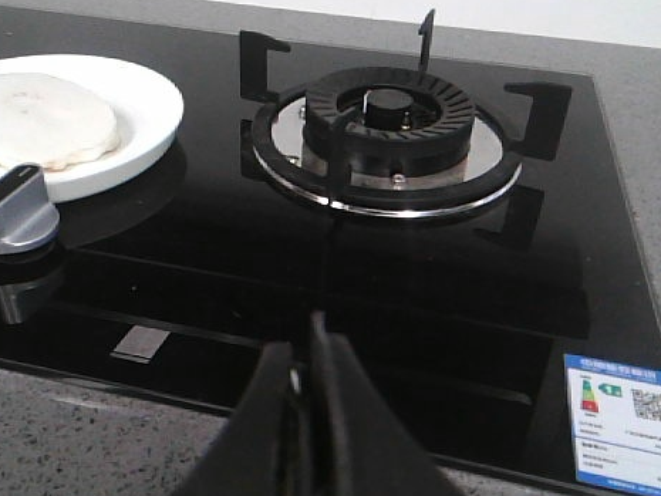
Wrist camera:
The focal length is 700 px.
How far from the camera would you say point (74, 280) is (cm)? 34.0cm
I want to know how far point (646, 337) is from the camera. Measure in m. 0.336m
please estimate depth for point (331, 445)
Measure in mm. 83mm
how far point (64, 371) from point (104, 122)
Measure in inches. 7.8in
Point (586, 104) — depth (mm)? 550mm
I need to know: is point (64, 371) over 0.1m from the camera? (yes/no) yes
